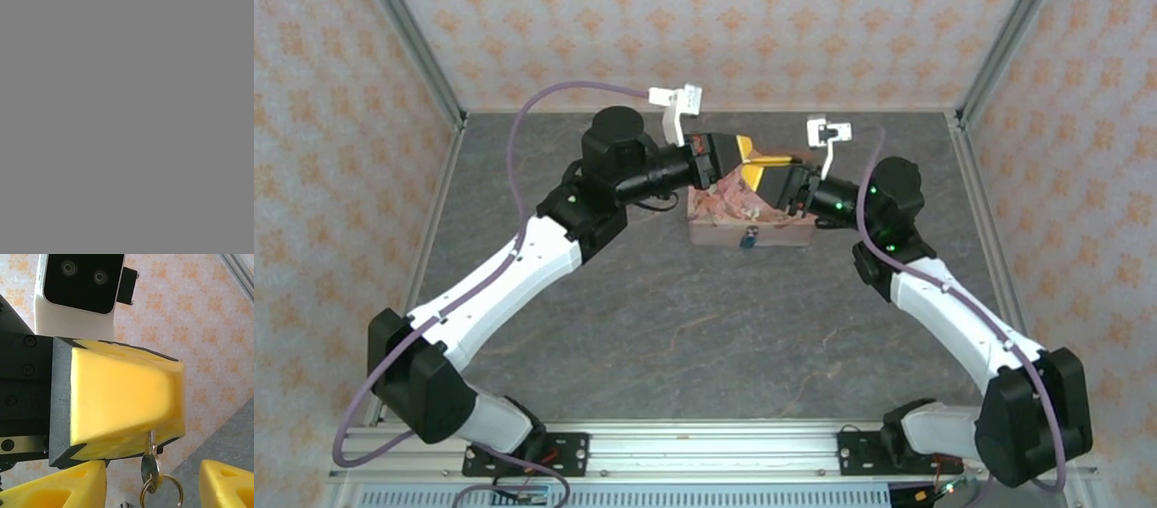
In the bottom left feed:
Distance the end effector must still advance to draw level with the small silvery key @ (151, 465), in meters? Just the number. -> 0.011
